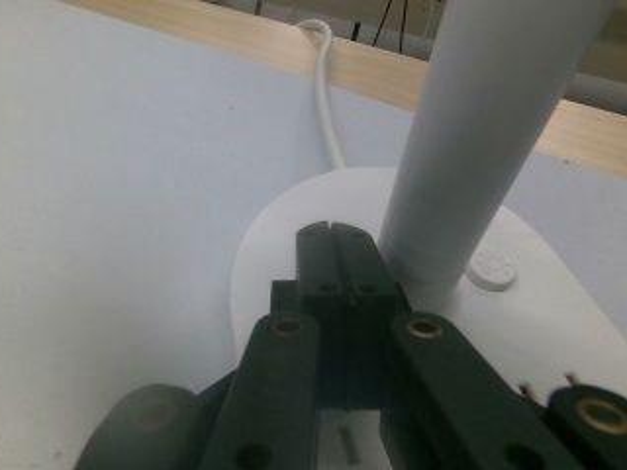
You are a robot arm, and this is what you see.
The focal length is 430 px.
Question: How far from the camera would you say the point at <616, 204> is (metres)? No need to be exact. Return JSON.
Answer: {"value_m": 0.20}

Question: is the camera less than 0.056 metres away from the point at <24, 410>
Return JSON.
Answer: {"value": false}

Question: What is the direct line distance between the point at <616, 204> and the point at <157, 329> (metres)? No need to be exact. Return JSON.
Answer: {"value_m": 0.20}

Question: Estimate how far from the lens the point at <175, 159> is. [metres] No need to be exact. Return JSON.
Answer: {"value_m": 0.19}

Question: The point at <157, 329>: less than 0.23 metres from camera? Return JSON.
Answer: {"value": true}

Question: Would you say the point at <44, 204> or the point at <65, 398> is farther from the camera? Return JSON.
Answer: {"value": "point at <44, 204>"}

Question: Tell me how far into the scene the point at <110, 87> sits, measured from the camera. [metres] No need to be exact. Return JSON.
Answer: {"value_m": 0.23}

